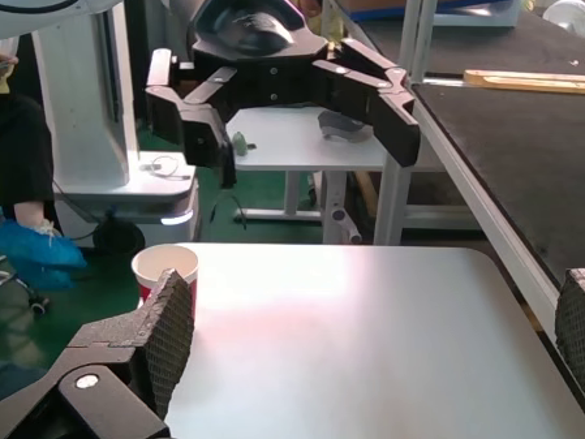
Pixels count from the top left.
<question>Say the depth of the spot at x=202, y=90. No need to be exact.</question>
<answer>I'd say 0.29 m.</answer>
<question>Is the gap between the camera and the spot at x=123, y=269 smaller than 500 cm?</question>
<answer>yes</answer>
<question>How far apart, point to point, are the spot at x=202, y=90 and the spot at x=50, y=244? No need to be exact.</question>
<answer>Straight line: 1.50 m.</answer>
